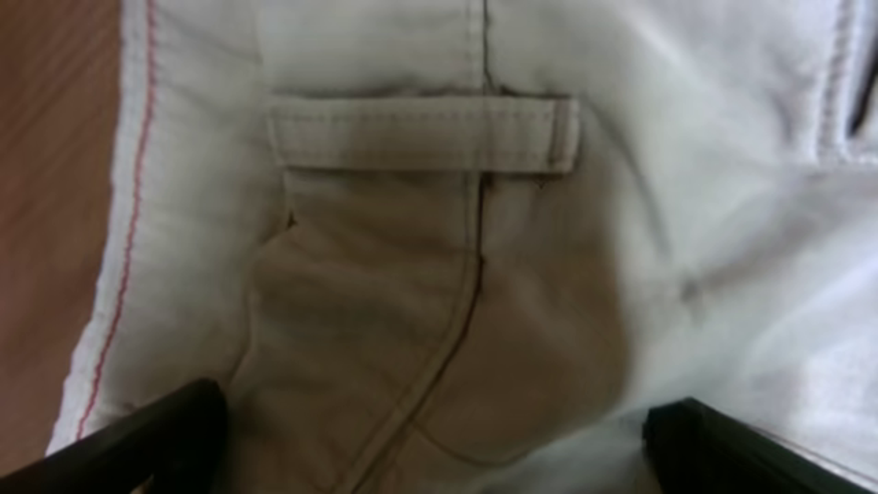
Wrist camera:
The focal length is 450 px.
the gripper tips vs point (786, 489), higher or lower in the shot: higher
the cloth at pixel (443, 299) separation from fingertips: 2.5 centimeters
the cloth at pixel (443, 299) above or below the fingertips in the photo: above
